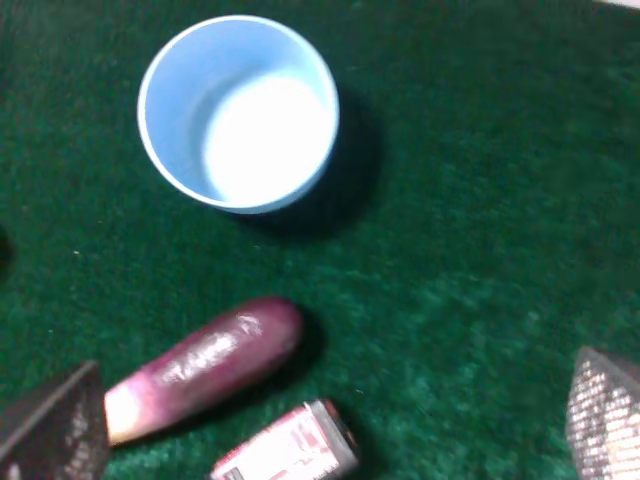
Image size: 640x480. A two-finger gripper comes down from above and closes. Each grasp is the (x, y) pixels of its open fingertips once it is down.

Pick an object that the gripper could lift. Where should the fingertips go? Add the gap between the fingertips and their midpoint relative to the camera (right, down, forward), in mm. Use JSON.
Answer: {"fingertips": [[192, 316], [240, 412]], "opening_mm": 66, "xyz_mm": [-62, 73, 370]}

